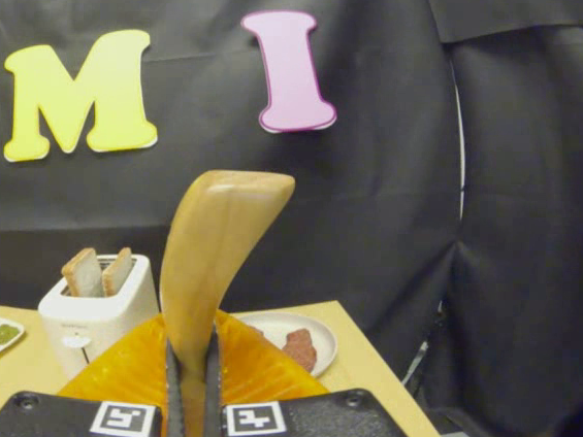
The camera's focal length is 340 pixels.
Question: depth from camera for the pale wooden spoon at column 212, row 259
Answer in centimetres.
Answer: 9.5

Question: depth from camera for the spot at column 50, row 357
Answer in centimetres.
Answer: 39.7

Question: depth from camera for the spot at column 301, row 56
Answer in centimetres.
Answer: 63.7

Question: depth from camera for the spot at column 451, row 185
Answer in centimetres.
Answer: 80.2

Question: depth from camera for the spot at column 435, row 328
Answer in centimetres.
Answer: 94.0

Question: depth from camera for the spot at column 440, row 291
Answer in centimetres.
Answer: 89.5

